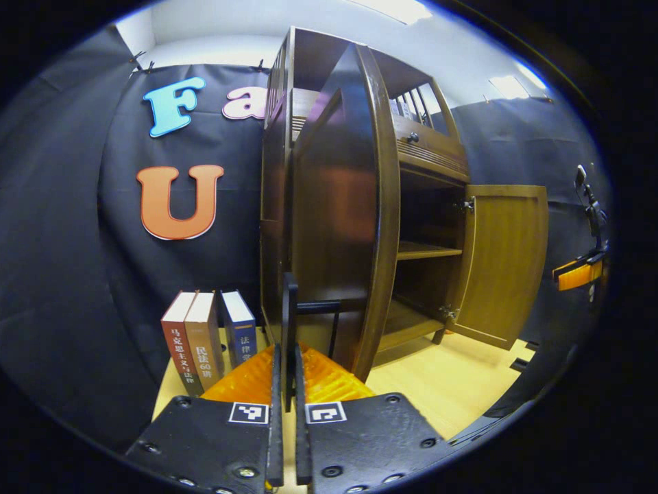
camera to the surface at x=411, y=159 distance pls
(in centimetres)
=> About 41.5 centimetres
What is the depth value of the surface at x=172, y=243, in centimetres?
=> About 58.0 centimetres
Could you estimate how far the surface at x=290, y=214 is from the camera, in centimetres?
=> About 33.4 centimetres
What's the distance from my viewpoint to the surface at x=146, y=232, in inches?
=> About 20.5 inches
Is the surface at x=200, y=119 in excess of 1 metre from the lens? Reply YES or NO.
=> NO
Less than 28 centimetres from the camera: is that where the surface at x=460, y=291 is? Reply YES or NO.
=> NO
